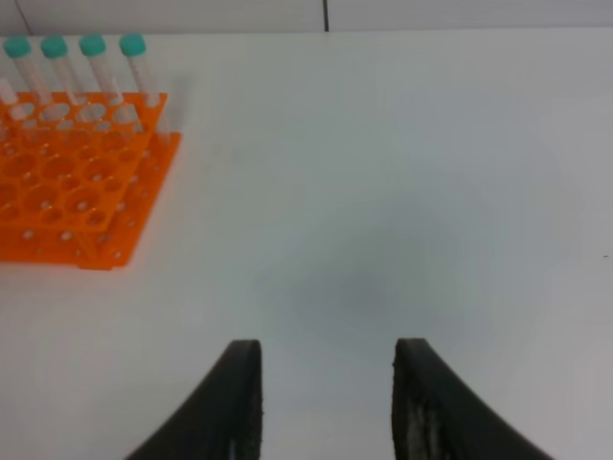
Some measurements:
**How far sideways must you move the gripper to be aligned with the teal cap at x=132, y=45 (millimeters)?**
143 mm to the left

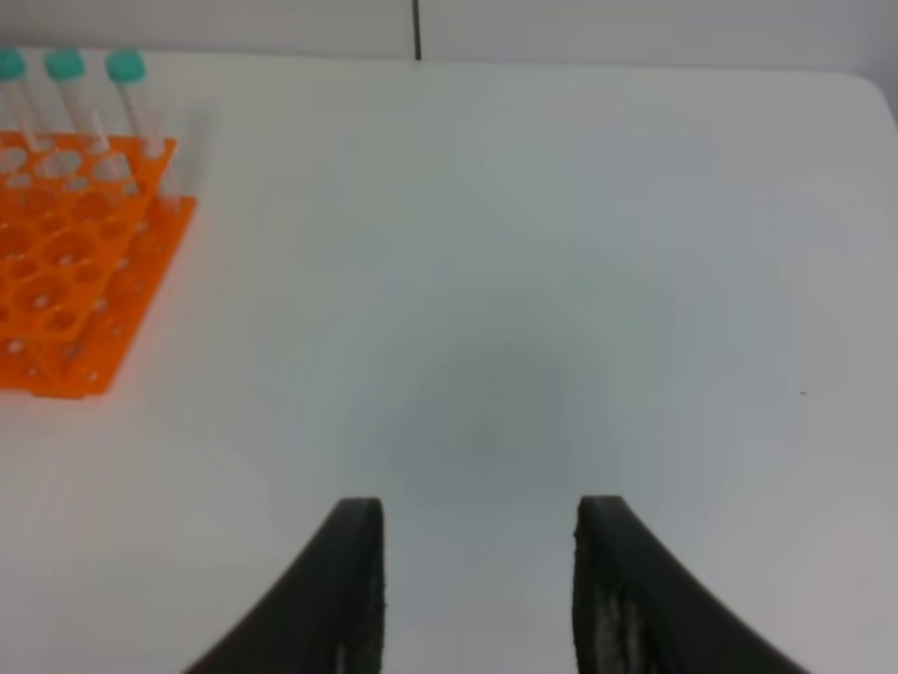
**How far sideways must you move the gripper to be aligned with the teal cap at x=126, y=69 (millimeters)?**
177 mm to the left

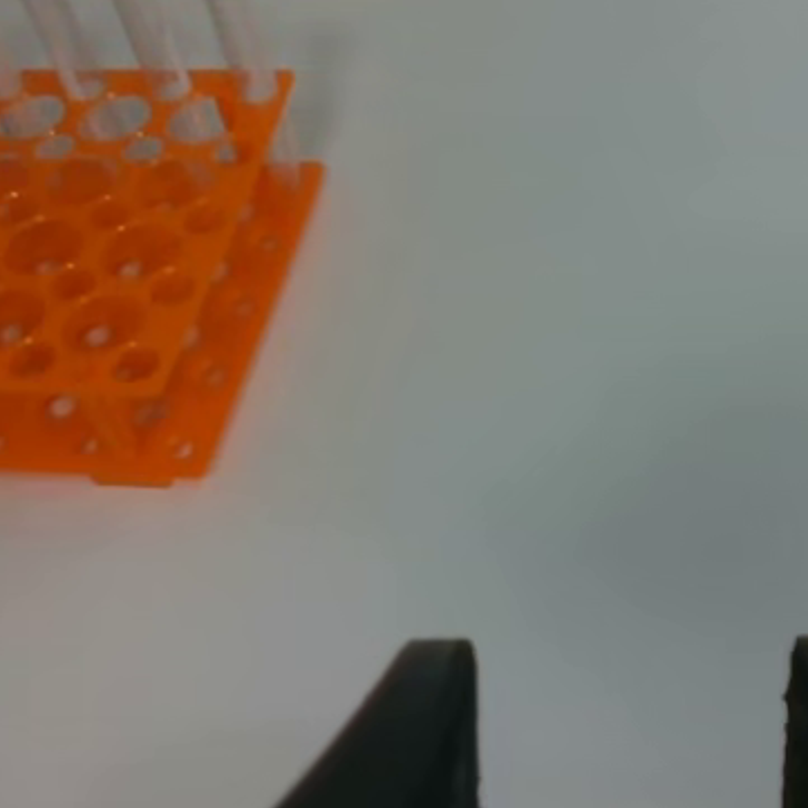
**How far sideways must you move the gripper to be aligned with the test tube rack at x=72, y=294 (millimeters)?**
174 mm to the left

